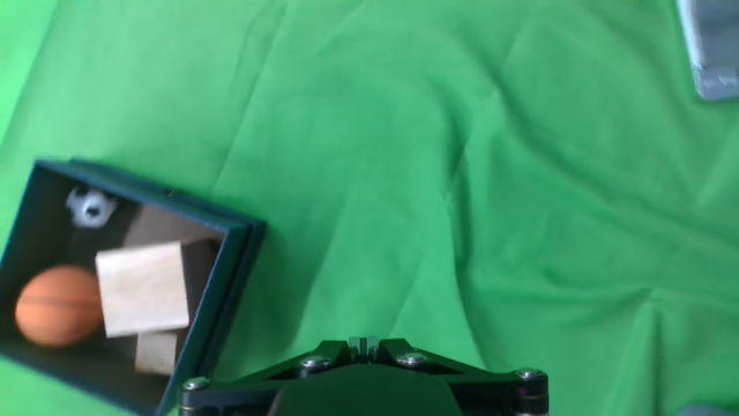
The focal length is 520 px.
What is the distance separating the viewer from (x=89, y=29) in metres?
0.432

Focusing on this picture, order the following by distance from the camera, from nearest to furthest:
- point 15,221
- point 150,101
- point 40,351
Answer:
point 15,221, point 40,351, point 150,101

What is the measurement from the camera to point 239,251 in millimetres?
386

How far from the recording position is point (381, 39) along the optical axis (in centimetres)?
42.1

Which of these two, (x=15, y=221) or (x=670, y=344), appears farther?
(x=670, y=344)

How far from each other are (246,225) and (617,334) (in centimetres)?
29.8

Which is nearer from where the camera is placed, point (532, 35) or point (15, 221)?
point (15, 221)

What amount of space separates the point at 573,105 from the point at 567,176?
0.183 feet

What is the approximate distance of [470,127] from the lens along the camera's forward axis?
0.417 m

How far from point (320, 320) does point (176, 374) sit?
0.380ft

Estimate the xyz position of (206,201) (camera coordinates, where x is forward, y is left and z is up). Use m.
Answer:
(0.424, 0.135, 0.001)

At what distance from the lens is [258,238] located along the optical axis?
1.369 feet

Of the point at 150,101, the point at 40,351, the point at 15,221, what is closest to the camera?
the point at 15,221

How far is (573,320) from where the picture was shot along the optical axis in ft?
1.353

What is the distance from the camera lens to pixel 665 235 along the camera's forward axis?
0.409 metres

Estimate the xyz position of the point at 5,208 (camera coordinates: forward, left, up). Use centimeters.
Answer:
(43.8, 30.8, -0.4)

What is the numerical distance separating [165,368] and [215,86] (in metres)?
0.225

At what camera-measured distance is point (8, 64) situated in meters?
0.436

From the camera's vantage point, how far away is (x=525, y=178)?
0.415 meters

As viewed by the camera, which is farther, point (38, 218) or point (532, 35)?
point (532, 35)

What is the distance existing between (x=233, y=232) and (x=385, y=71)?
0.176 m

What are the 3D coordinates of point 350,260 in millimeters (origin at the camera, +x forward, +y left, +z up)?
(424, 18, -47)
